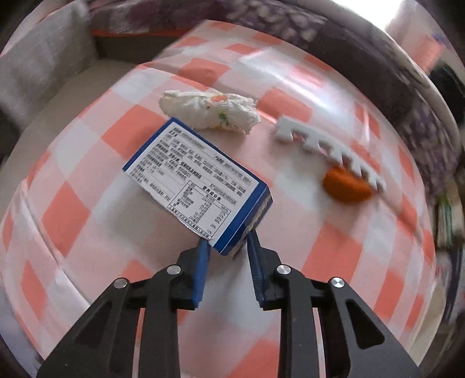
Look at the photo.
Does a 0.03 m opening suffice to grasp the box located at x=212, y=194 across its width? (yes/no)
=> no
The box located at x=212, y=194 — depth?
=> 11.0 cm
